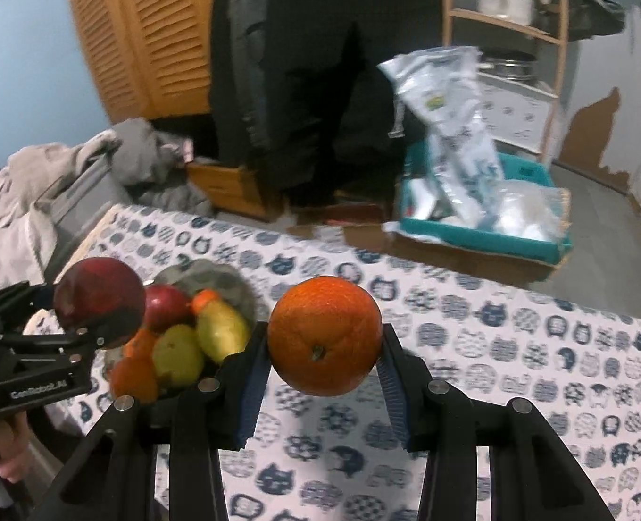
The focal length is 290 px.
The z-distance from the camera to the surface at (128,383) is 0.256 m.
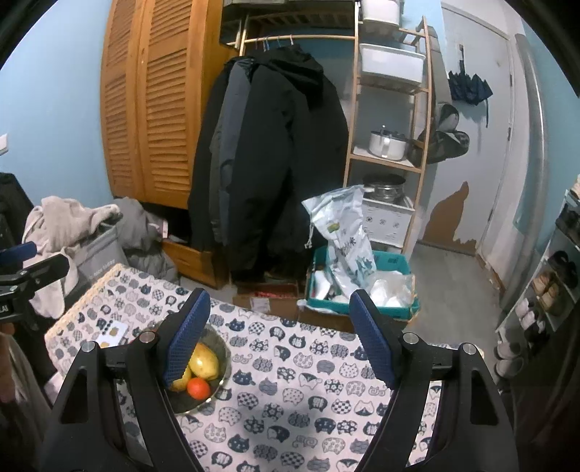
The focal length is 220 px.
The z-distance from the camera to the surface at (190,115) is 0.673 m.
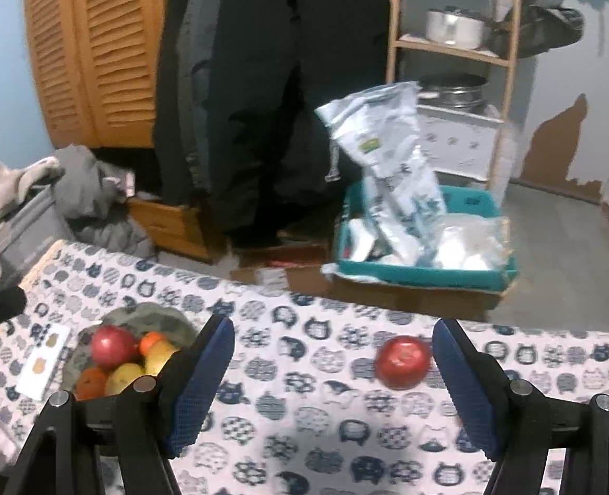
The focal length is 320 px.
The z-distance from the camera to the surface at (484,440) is 0.062 m.
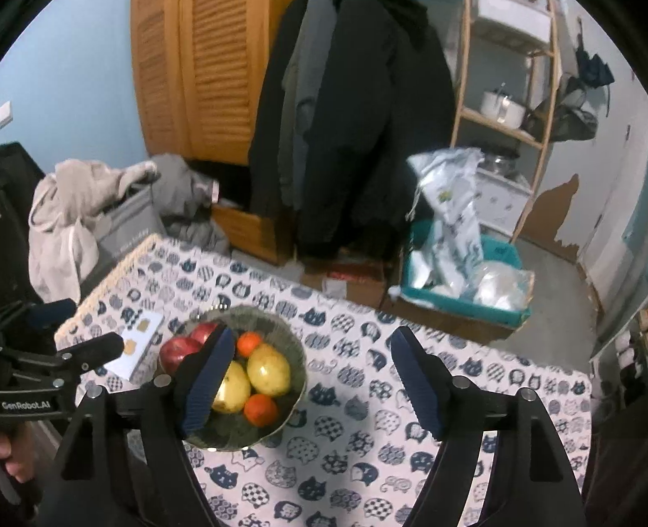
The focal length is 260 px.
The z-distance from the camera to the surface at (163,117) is 0.770 m.
